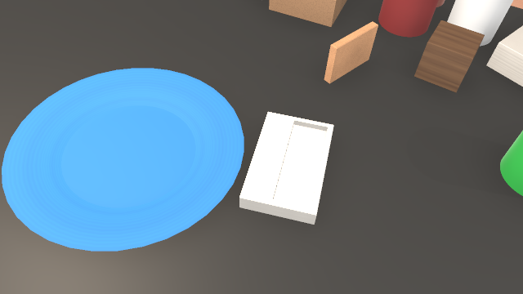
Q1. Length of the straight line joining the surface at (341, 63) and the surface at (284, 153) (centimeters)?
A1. 14.1 cm

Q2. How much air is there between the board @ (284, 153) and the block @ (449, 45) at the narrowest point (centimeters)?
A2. 14.1 cm

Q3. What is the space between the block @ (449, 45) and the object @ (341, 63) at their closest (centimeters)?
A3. 5.6 cm

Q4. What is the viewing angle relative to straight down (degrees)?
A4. 40°

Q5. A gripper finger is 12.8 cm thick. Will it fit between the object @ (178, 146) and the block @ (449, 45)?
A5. yep

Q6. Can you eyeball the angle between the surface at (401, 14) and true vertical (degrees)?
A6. 0°

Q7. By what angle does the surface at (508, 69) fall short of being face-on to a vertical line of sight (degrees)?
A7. 90°

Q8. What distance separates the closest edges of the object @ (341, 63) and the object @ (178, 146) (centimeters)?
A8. 11.9 cm

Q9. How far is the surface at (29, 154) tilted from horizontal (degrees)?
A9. 11°

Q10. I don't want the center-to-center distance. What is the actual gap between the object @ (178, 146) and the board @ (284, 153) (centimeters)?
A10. 0.8 cm

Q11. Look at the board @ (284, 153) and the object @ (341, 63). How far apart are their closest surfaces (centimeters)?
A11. 7.6 cm

